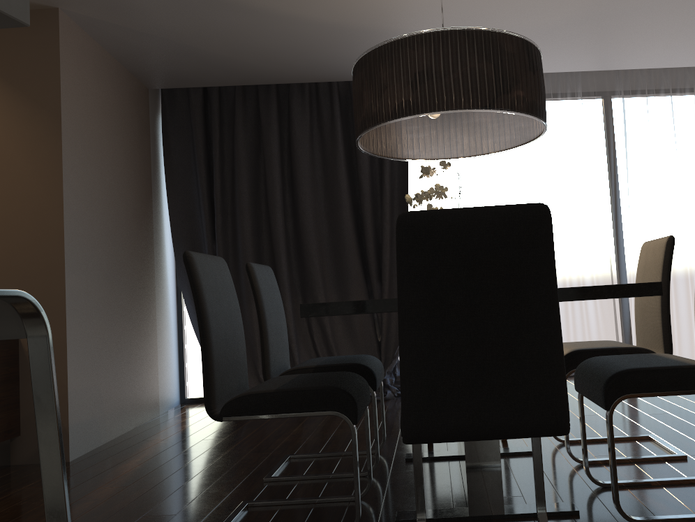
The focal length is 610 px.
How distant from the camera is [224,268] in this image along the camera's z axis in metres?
2.40

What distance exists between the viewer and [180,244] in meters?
5.18

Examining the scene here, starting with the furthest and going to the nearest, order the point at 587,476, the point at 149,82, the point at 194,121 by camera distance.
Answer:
the point at 194,121 > the point at 149,82 > the point at 587,476

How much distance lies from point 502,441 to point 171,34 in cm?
315

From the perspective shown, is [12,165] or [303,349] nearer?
[12,165]

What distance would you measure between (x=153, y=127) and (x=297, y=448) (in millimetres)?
2936

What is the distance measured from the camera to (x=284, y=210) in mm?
5130

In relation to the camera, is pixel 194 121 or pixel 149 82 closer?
pixel 149 82

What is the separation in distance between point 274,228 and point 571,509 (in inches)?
135

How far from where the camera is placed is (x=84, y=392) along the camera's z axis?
3675mm

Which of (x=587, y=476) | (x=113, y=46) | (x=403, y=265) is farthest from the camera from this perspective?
(x=113, y=46)

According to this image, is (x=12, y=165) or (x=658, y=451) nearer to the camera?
(x=658, y=451)

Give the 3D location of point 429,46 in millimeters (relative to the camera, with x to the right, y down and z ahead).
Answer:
(297, -774, 2193)

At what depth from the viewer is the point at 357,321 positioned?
16.6ft

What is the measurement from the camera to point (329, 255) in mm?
5127

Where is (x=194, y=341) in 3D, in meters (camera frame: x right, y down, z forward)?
(-1.28, 0.68, 5.35)

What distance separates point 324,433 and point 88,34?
2833mm

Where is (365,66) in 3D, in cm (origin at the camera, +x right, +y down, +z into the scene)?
(7, -75, 238)

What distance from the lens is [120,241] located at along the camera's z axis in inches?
168

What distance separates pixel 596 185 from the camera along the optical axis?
17.1ft

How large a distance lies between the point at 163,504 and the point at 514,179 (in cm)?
384

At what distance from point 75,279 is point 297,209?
1.90 m

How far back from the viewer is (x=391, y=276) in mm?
5098
